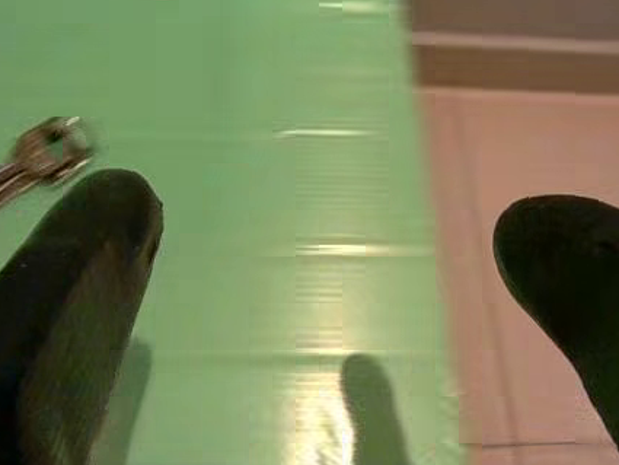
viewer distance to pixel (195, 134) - 22.8 centimetres
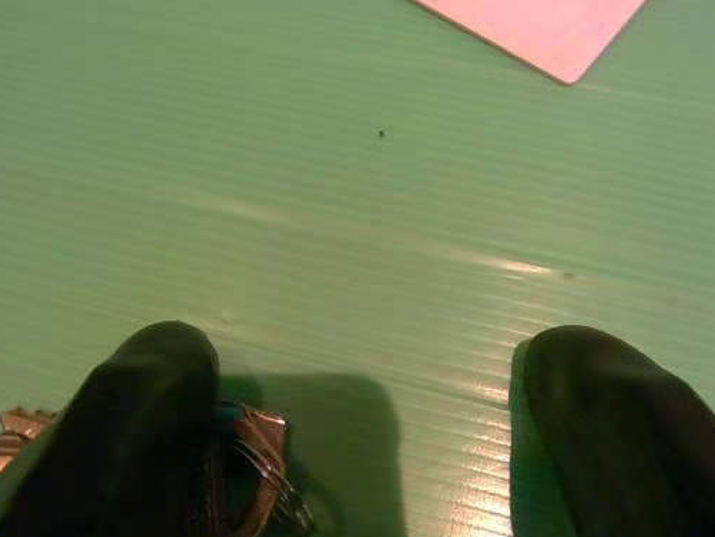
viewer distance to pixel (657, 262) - 12.1 centimetres
